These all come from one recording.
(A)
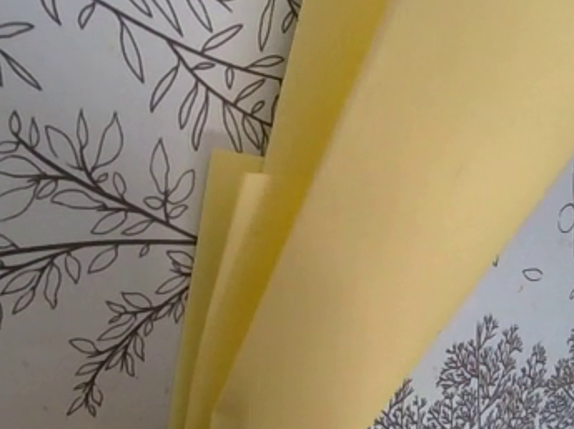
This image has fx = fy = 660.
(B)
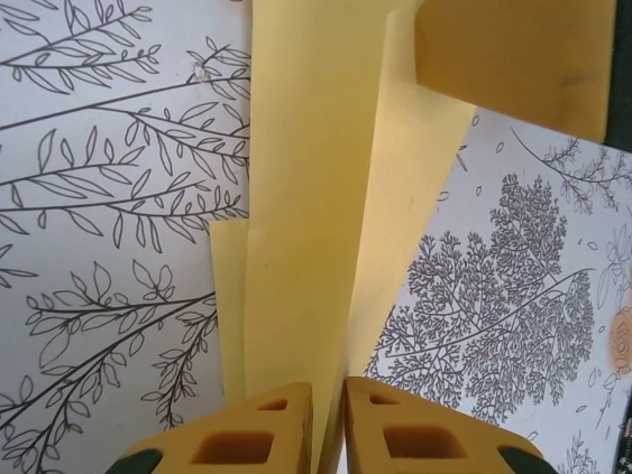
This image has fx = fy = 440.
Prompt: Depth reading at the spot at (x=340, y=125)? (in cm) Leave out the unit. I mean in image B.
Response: 10.8

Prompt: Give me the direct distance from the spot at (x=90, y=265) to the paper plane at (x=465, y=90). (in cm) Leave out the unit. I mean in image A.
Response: 5.5

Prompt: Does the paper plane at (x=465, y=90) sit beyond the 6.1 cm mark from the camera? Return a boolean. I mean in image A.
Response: True

